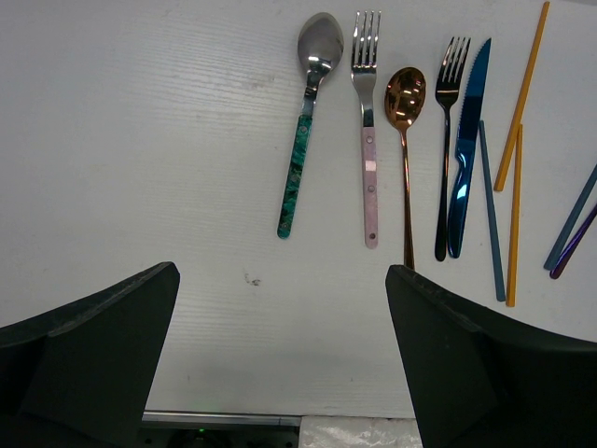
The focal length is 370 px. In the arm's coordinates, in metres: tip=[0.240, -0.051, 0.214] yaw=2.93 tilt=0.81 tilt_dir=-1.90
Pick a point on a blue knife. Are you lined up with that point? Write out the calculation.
Blue knife: at (468, 149)
Where the gripper would land if lowered straight down: (263, 231)
Error right in the picture ≈ 0.201 m
Error up in the picture ≈ 0.081 m
Picture right, in the arm's axes = (cos(yaw), sin(yaw)) = (cos(2.93), sin(2.93)) = (-0.978, 0.210)
Picture up, in the arm's axes = (-sin(yaw), cos(yaw)) = (-0.210, -0.978)
Move = error right × picture right + error up × picture up = 0.201 × (-0.978, 0.210) + 0.081 × (-0.210, -0.978) = (-0.214, -0.037) m
Goal = tip + move = (0.240, -0.051) + (-0.214, -0.037) = (0.026, -0.088) m
Distance to move = √((-0.214)² + (-0.037)²) = 0.217 m
Lined up (within 0.02 m)? 0.217 ≥ 0.02, so no
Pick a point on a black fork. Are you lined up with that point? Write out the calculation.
Black fork: at (447, 149)
Where the gripper would land if lowered straight down: (263, 231)
Error right in the picture ≈ 0.179 m
Error up in the picture ≈ 0.080 m
Picture right, in the arm's axes = (cos(yaw), sin(yaw)) = (cos(2.93), sin(2.93)) = (-0.978, 0.210)
Picture up, in the arm's axes = (-sin(yaw), cos(yaw)) = (-0.210, -0.978)
Move = error right × picture right + error up × picture up = 0.179 × (-0.978, 0.210) + 0.080 × (-0.210, -0.978) = (-0.192, -0.041) m
Goal = tip + move = (0.240, -0.051) + (-0.192, -0.041) = (0.048, -0.092) m
Distance to move = √((-0.192)² + (-0.041)²) = 0.196 m
Lined up (within 0.02 m)? 0.196 ≥ 0.02, so no
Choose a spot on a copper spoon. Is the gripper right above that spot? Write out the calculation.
Copper spoon: at (405, 104)
Where the gripper would land if lowered straight down: (263, 231)
Error right in the picture ≈ 0.126 m
Error up in the picture ≈ 0.117 m
Picture right, in the arm's axes = (cos(yaw), sin(yaw)) = (cos(2.93), sin(2.93)) = (-0.978, 0.210)
Picture up, in the arm's axes = (-sin(yaw), cos(yaw)) = (-0.210, -0.978)
Move = error right × picture right + error up × picture up = 0.126 × (-0.978, 0.210) + 0.117 × (-0.210, -0.978) = (-0.148, -0.088) m
Goal = tip + move = (0.240, -0.051) + (-0.148, -0.088) = (0.092, -0.139) m
Distance to move = √((-0.148)² + (-0.088)²) = 0.172 m
Lined up (within 0.02 m)? 0.172 ≥ 0.02, so no
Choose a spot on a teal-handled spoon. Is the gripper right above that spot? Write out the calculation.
Teal-handled spoon: at (300, 159)
Where the gripper would land if lowered straight down: (263, 231)
Error right in the picture ≈ 0.034 m
Error up in the picture ≈ 0.068 m
Picture right, in the arm's axes = (cos(yaw), sin(yaw)) = (cos(2.93), sin(2.93)) = (-0.978, 0.210)
Picture up, in the arm's axes = (-sin(yaw), cos(yaw)) = (-0.210, -0.978)
Move = error right × picture right + error up × picture up = 0.034 × (-0.978, 0.210) + 0.068 × (-0.210, -0.978) = (-0.048, -0.059) m
Goal = tip + move = (0.240, -0.051) + (-0.048, -0.059) = (0.192, -0.110) m
Distance to move = √((-0.048)² + (-0.059)²) = 0.076 m
Lined up (within 0.02 m)? 0.076 ≥ 0.02, so no
